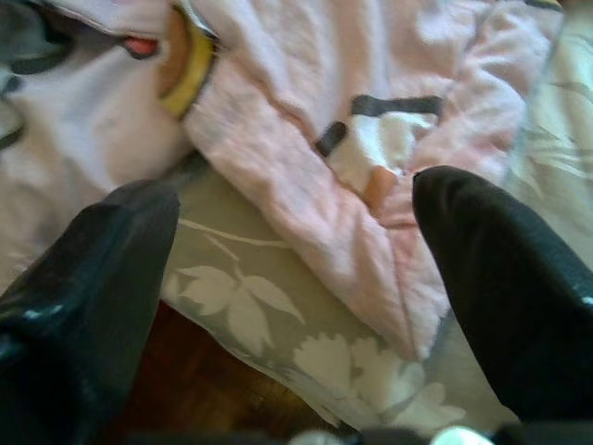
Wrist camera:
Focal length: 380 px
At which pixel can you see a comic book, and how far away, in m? This photo doesn't show any comic book.
Where in the image can you see the grey floral sheet? (242, 298)
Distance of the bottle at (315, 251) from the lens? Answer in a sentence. I'd need a view that shows the bottle, and this one doesn't.
